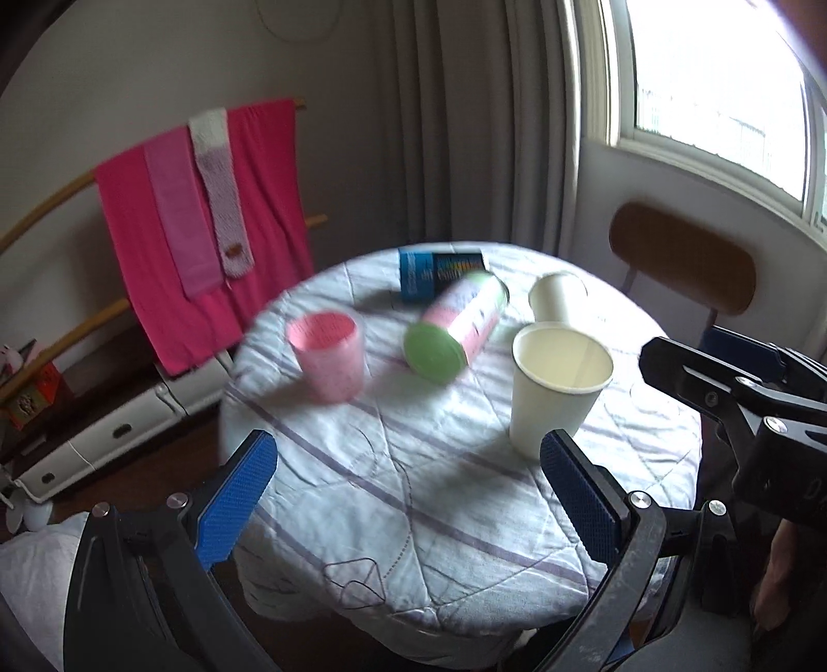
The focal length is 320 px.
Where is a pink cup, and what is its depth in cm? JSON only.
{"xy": [323, 357], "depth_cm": 25.2}
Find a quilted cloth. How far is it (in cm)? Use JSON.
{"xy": [400, 514], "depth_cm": 20.0}
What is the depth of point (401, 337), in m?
0.360
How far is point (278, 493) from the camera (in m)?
0.213
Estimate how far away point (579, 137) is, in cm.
63.8
